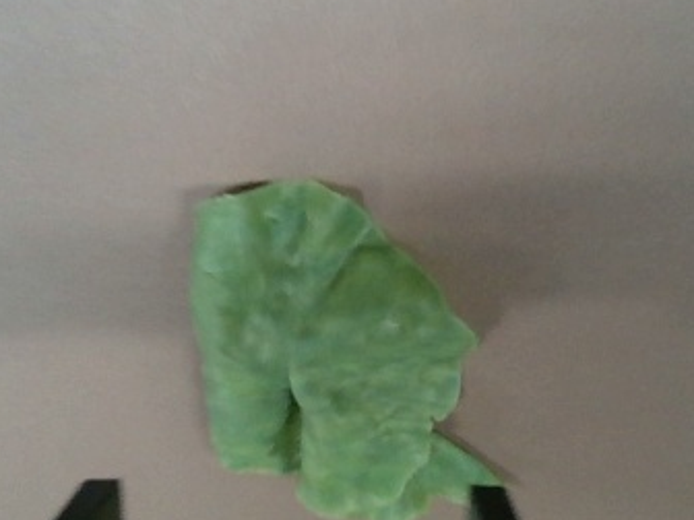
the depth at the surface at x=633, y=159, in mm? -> 225
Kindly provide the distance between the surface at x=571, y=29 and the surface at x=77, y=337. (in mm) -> 180
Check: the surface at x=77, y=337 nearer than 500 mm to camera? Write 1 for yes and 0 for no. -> 1
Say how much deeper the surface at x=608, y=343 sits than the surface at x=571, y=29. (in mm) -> 39
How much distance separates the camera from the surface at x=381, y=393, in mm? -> 243
